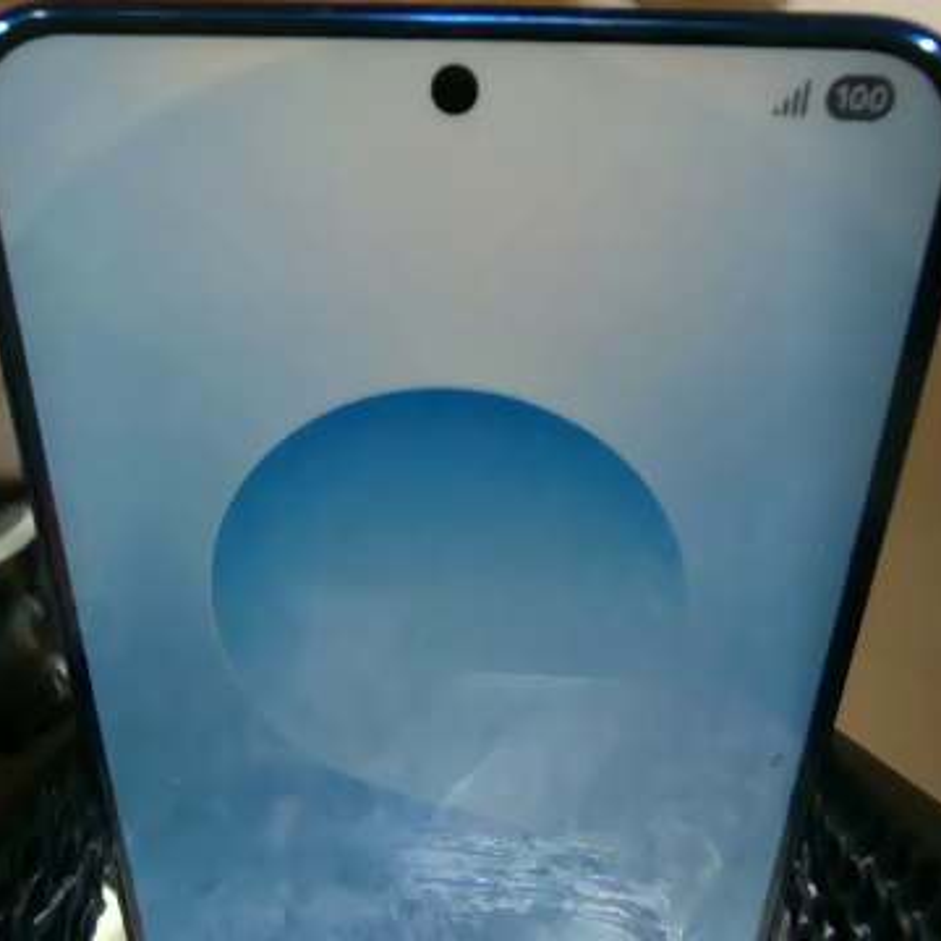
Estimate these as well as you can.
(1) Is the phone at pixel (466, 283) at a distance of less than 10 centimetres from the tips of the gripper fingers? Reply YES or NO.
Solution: YES
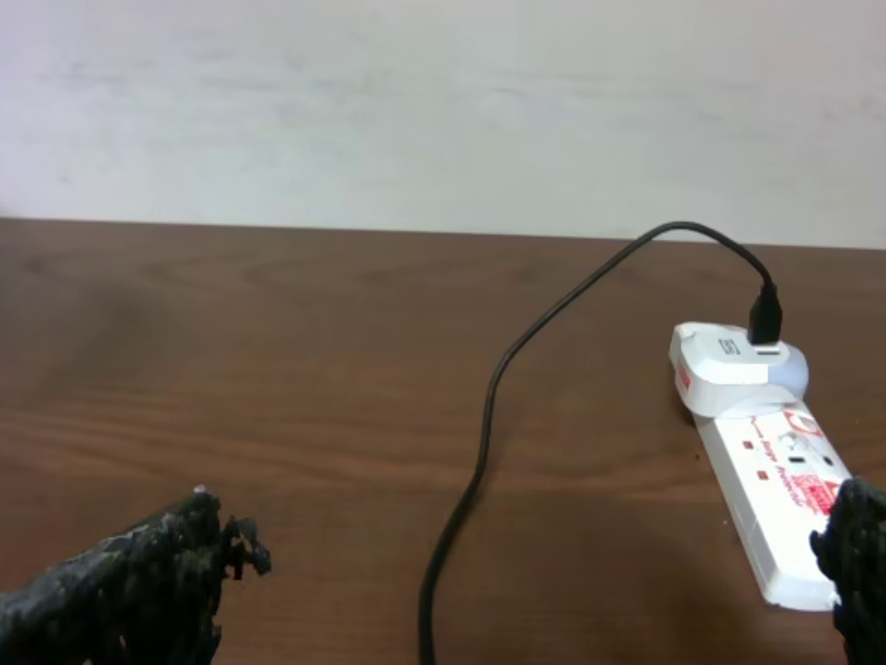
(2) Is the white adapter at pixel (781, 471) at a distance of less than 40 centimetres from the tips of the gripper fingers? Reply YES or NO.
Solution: YES
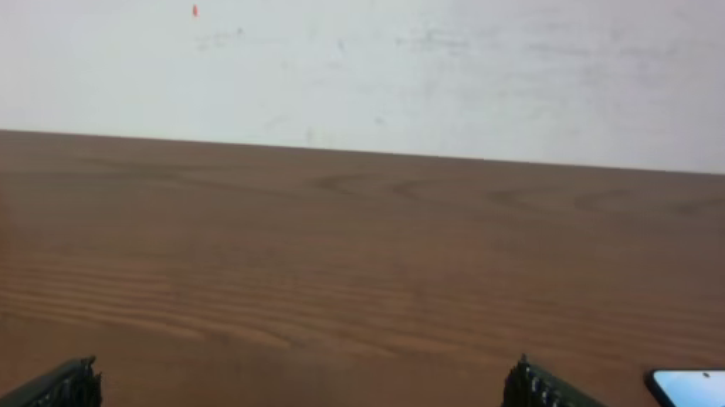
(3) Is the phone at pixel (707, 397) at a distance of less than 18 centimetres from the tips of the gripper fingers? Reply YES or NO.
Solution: NO
